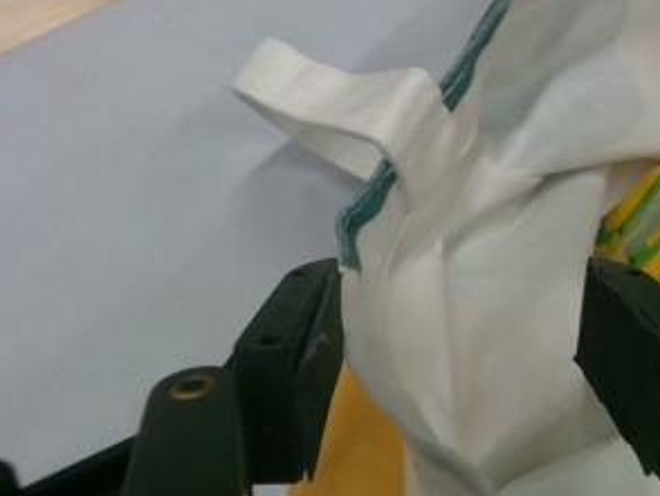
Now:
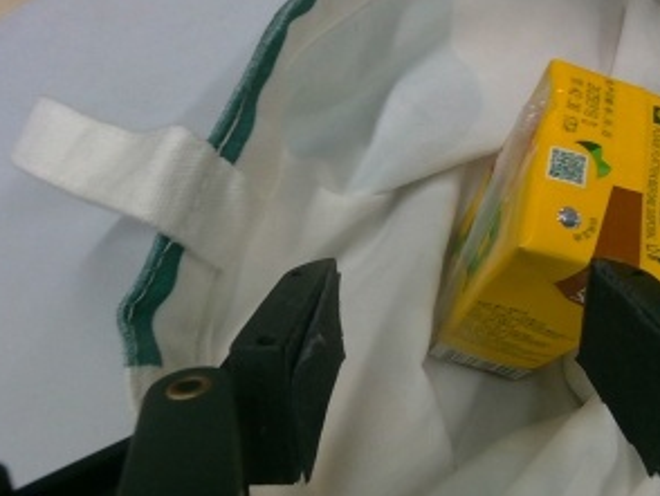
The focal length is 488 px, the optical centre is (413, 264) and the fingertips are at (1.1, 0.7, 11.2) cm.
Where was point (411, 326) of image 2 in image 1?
[564, 297]
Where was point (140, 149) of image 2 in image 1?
[366, 87]
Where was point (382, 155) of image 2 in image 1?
[541, 141]
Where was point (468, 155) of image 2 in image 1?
[625, 154]
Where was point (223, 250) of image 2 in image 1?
[422, 189]
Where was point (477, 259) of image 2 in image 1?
[647, 247]
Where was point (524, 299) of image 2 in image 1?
out of view
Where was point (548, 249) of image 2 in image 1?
out of view
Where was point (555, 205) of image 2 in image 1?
out of view
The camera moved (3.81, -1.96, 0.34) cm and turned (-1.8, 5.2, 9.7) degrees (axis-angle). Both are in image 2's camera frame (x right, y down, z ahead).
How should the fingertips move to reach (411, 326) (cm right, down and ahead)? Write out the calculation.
In image 1: (564, 297)
Lens distortion: small
With the camera's turn undone = (564, 297) rotated by (1.8, -5.2, -9.7) degrees = (519, 260)
Shift in x = 519 - 411 = 108 px
Pixels from centre = 519 - 413 = 106 px
Depth = (focal length · move right - pixels from centre · move ahead) / shift = (488 · 3.81 - 106 · 0.34) / 108 = (1859.28 - 36.04) / 108 = 1823.24 / 108 = 16.9 cm
Right of the camera = (x - centre x) · depth / focal length = (411 - 413) · 16.9 / 488 = -0.1 cm
Down from the camera = (y - centre y) · depth / focal length = (326 - 264) · 16.9 / 488 = 2.1 cm
Offset = (right, down, depth) - fingertips = (-0.1, 2.1, 16.9) - (1.1, 0.7, 11.2) = (-1.2, 1.4, 5.7) cm
Between the fingers? no
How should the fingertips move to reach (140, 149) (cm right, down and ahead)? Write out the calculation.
In image 1: (366, 87)
Lens distortion: small
With the camera's turn undone = (366, 87) rotated by (1.8, -5.2, -9.7) degrees = (289, 81)
Shift in x = 289 - 140 = 149 px
Pixels from centre = 289 - 413 = -124 px
Depth = (focal length · move right - pixels from centre · move ahead) / shift = (488 · 3.81 - (-124) · 0.34) / 149 = (1859.28 - (-42.16)) / 149 = 1901.44 / 149 = 12.8 cm
Right of the camera = (x - centre x) · depth / focal length = (140 - 413) · 12.8 / 488 = -7.2 cm
Down from the camera = (y - centre y) · depth / focal length = (149 - 264) · 12.8 / 488 = -3.0 cm
Offset = (right, down, depth) - fingertips = (-7.2, -3.0, 12.8) - (1.1, 0.7, 11.2) = (-8.3, -3.7, 1.6) cm
Between the fingers? no
